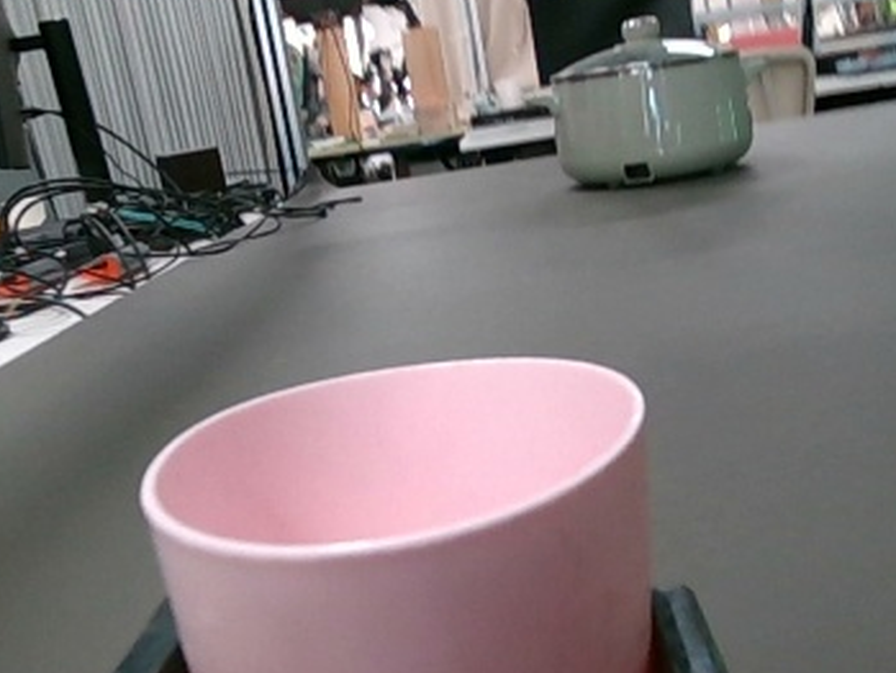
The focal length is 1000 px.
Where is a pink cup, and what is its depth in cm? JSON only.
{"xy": [404, 553], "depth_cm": 10.6}
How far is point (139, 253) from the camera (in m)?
1.223
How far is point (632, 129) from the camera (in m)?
1.160
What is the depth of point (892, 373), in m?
0.438
